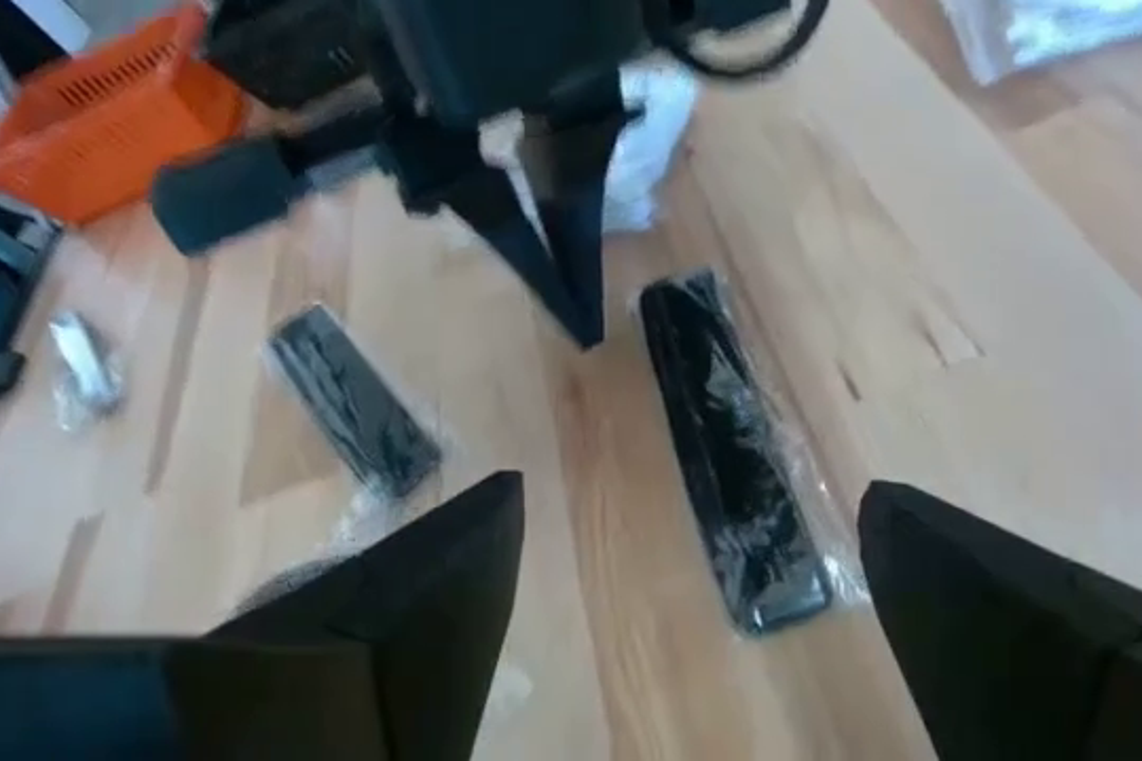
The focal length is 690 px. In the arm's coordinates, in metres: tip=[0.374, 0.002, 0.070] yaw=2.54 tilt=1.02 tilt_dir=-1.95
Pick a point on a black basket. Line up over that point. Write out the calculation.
Black basket: at (280, 43)
Spot straight below the gripper: (780, 637)
Offset right in the image ≈ -0.236 m
Offset up in the image ≈ 0.342 m
Image right, in the arm's axes = (cos(yaw), sin(yaw)) = (cos(2.54), sin(2.54)) = (-0.824, 0.566)
Image up, in the arm's axes = (-sin(yaw), cos(yaw)) = (-0.566, -0.824)
Move = offset right × image right + offset up × image up = -0.236 × (-0.824, 0.566) + 0.342 × (-0.566, -0.824) = (0.001, -0.415) m
New position = tip + move = (0.374, 0.002) + (0.001, -0.415) = (0.375, -0.413) m
Length of the move = √(0.001² + (-0.415)²) = 0.415 m
Lined up already (within 0.02 m)? 0.415 ≥ 0.02, so no
